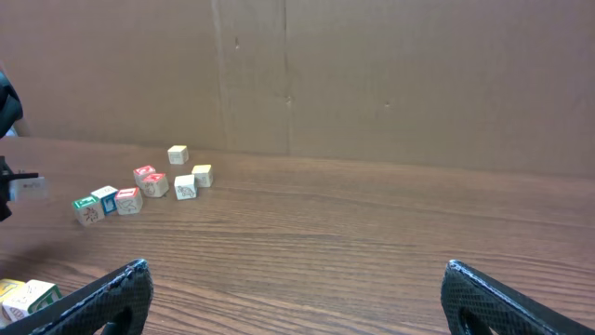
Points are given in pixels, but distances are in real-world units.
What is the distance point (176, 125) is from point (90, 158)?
0.658 feet

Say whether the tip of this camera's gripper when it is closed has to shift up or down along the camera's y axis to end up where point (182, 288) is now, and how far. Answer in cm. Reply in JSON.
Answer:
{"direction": "down", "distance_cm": 9.9}

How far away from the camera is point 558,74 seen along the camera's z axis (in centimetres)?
47.7

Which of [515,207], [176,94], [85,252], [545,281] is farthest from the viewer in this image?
[176,94]

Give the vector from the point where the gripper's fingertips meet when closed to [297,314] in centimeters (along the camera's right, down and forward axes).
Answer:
(0.3, 11.1, 20.1)

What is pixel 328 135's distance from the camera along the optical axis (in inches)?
24.20

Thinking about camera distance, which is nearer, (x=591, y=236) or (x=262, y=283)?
(x=262, y=283)

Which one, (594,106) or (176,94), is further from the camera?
(176,94)

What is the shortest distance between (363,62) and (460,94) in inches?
6.98

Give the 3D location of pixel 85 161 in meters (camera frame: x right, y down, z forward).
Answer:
(-0.460, -0.011, 0.657)

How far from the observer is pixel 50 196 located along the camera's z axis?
51.9cm

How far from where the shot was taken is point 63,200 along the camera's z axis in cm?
50.5

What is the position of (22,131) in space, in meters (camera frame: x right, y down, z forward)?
(-0.798, -0.101, 0.877)

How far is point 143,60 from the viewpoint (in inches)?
25.83

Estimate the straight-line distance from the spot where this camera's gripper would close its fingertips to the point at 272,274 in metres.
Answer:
0.266

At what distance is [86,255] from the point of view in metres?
0.381

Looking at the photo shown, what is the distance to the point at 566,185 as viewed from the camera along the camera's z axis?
508 mm

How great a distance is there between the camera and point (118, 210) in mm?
459

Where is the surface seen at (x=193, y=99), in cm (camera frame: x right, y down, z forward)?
(-22.1, -14.7, 66.0)

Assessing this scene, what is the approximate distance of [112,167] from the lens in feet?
2.056

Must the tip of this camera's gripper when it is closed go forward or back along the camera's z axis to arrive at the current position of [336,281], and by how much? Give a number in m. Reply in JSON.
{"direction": "forward", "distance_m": 0.238}

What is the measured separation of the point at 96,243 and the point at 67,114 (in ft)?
1.879

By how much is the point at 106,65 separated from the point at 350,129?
1.890 feet

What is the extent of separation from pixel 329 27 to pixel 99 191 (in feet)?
1.539

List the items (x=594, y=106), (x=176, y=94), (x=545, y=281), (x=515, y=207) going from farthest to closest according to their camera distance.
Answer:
(x=176, y=94)
(x=594, y=106)
(x=515, y=207)
(x=545, y=281)

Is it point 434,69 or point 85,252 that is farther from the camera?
point 434,69

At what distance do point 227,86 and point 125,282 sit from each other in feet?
1.928
